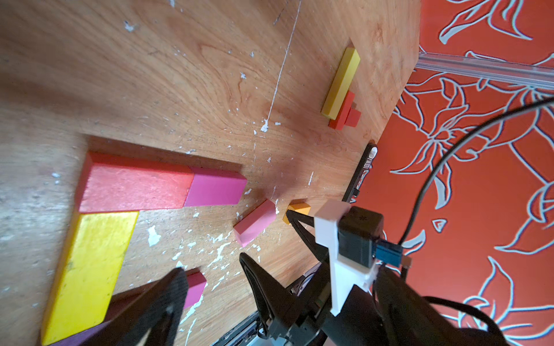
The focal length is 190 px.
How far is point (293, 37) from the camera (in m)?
0.189
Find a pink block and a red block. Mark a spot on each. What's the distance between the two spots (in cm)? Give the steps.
Pink block: pixel (262, 216), depth ≈ 25.8 cm
Red block: pixel (122, 184), depth ≈ 11.7 cm
Gap across the image ≈ 8.9 cm
Depth gap = 25.8 − 11.7 = 14.1 cm
Distance = √(gap across the image² + depth gap²) = √(8.9² + 14.1²) = 16.7 cm
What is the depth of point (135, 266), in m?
0.161
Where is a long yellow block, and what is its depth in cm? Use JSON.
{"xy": [99, 236], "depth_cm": 11.9}
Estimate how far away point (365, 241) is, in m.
0.141
